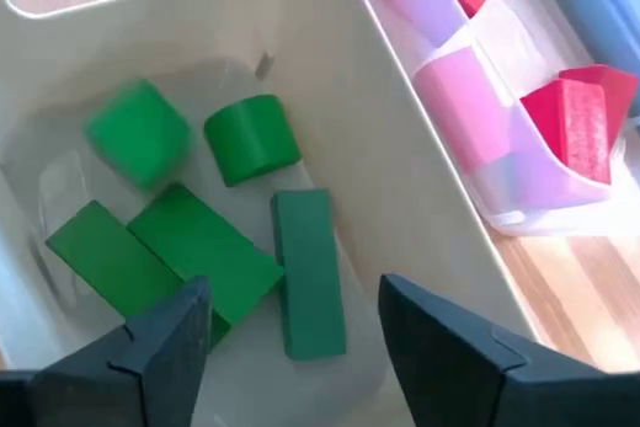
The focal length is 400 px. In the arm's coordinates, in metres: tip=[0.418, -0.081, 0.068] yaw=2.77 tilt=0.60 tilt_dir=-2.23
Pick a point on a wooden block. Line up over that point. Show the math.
Wooden block: pixel (312, 309)
Spot straight below the gripper: (263, 295)
Offset right in the picture ≈ 0.024 m
Offset up in the picture ≈ -0.006 m
Picture right, in the arm's axes = (cos(yaw), sin(yaw)) = (cos(2.77), sin(2.77)) = (-0.932, 0.363)
Picture up, in the arm's axes = (-sin(yaw), cos(yaw)) = (-0.363, -0.932)
Move = offset right * picture right + offset up * picture up = 0.024 * (-0.932, 0.363) + (-0.006) * (-0.363, -0.932) = (-0.020, 0.014) m
Target = tip + move = (0.418, -0.081) + (-0.020, 0.014) = (0.398, -0.067) m
Length of the move = sqrt((-0.020)^2 + 0.014^2) = 0.024 m
Already lined up (within 0.02 m)? 0.024 >= 0.02, so no
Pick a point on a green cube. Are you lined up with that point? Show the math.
Green cube: pixel (137, 131)
Spot straight below the gripper: (263, 295)
Offset right in the picture ≈ -0.051 m
Offset up in the picture ≈ 0.061 m
Picture right, in the arm's axes = (cos(yaw), sin(yaw)) = (cos(2.77), sin(2.77)) = (-0.932, 0.363)
Picture up, in the arm's axes = (-sin(yaw), cos(yaw)) = (-0.363, -0.932)
Move = offset right * picture right + offset up * picture up = -0.051 * (-0.932, 0.363) + 0.061 * (-0.363, -0.932) = (0.025, -0.075) m
Target = tip + move = (0.418, -0.081) + (0.025, -0.075) = (0.443, -0.156) m
Length of the move = sqrt(0.025^2 + (-0.075)^2) = 0.079 m
Lined up (within 0.02 m)? 0.079 >= 0.02, so no
